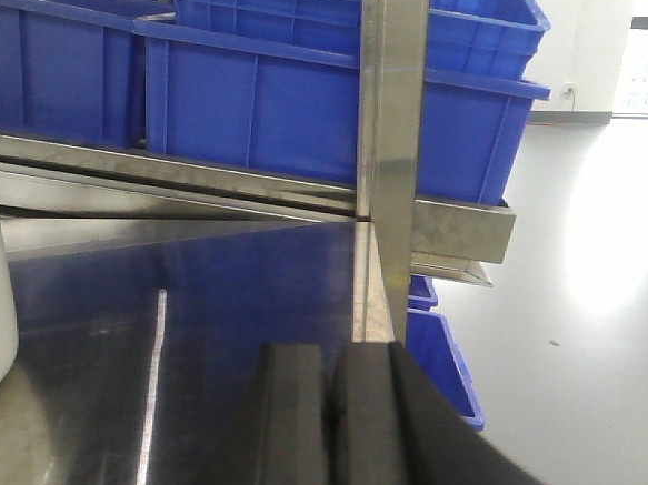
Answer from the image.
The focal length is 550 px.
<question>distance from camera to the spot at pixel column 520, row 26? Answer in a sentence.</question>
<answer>I'd estimate 573 mm.</answer>
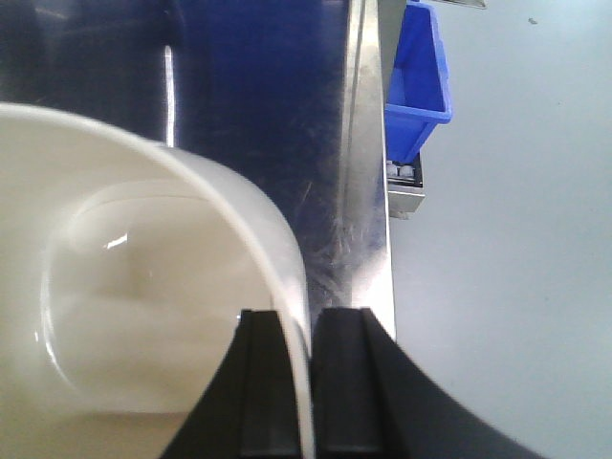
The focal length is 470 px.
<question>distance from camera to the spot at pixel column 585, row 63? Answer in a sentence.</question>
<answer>I'd estimate 1519 mm.</answer>
